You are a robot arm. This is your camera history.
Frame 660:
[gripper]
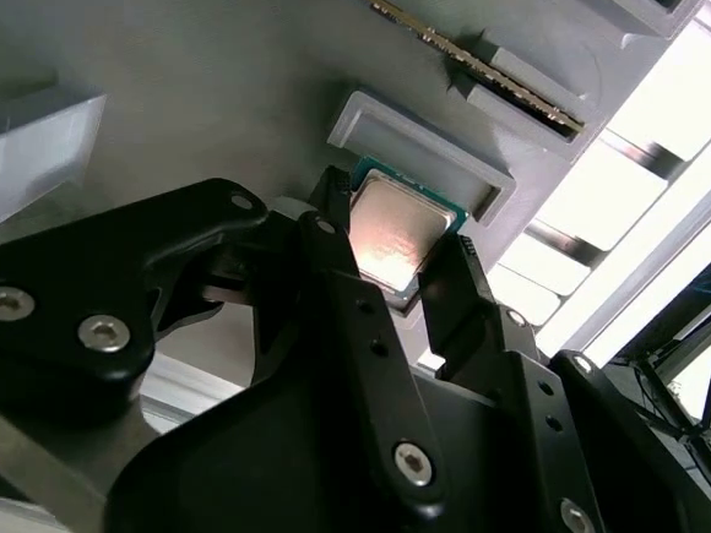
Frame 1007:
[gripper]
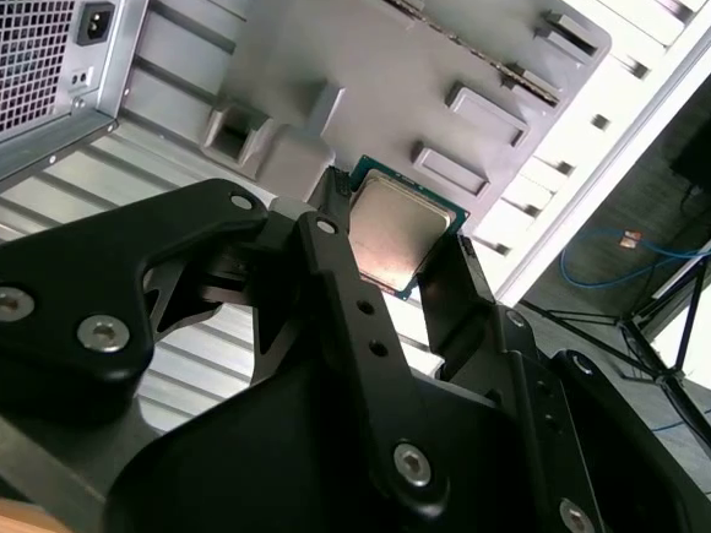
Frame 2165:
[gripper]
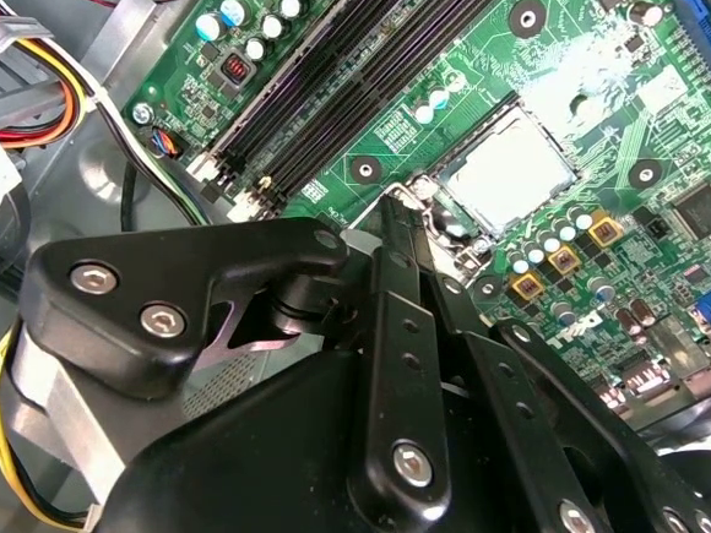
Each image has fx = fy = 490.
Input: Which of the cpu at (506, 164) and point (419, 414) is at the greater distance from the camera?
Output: cpu at (506, 164)
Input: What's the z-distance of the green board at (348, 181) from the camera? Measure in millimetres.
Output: 191
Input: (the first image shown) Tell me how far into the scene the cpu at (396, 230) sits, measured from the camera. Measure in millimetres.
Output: 149
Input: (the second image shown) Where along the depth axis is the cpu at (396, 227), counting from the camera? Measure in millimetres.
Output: 149
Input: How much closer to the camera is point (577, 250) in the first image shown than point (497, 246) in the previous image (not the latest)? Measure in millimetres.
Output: 220
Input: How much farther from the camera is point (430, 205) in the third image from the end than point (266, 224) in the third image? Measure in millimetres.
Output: 37
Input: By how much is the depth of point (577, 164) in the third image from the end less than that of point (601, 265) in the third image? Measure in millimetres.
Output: 42
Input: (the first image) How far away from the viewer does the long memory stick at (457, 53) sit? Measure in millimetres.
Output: 121
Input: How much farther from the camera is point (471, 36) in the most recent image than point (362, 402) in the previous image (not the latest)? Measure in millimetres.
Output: 92
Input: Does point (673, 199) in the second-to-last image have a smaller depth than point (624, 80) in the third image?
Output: No.
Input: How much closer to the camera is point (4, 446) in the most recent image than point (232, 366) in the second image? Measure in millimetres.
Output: 312
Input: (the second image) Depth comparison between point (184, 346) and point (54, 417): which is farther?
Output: point (184, 346)
